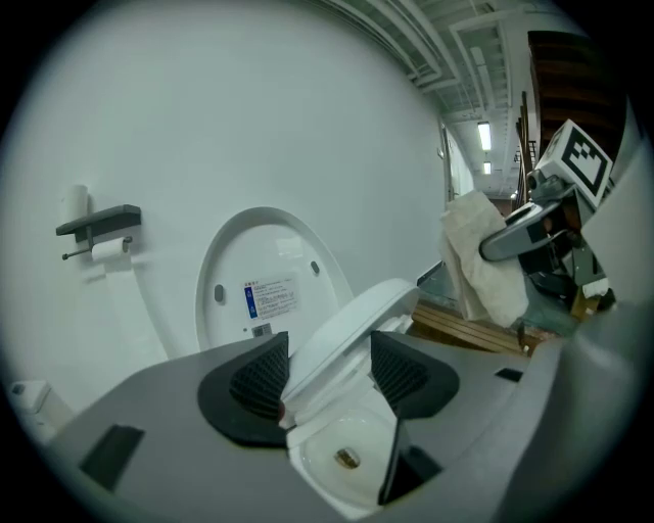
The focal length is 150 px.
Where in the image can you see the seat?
(353, 330)

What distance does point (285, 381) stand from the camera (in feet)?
0.256

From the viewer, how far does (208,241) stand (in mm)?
402

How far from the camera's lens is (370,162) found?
74.3 cm

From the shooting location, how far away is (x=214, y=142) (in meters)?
0.343

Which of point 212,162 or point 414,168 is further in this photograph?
point 414,168

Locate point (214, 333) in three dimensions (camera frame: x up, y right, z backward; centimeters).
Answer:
(-16.5, -25.6, -28.3)

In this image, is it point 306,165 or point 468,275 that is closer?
point 468,275

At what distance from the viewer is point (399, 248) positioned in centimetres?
105.0

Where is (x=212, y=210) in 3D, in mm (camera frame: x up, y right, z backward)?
(152, -350, -392)

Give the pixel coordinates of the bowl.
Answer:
(342, 461)

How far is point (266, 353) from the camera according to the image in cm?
6.3

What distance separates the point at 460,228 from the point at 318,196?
1.805ft

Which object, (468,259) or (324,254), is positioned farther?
(324,254)

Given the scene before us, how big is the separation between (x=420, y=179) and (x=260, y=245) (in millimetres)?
1408

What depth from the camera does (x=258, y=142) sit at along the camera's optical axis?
422mm

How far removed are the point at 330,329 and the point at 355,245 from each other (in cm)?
70.6

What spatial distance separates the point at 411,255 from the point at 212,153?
139.3 centimetres

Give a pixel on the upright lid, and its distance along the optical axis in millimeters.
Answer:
[261, 279], 367 millimeters

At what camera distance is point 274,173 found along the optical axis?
480 millimetres
